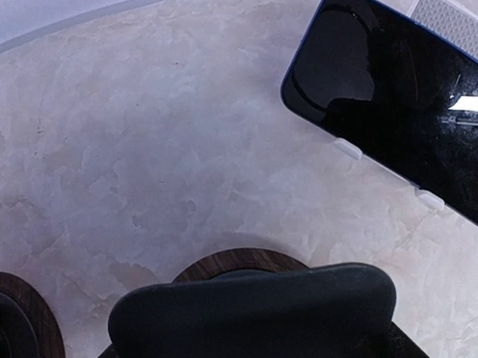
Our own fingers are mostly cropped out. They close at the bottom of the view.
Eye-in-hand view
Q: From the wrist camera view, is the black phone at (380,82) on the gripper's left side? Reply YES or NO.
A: NO
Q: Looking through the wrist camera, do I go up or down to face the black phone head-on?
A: up
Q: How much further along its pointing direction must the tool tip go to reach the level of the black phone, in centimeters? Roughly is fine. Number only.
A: 9
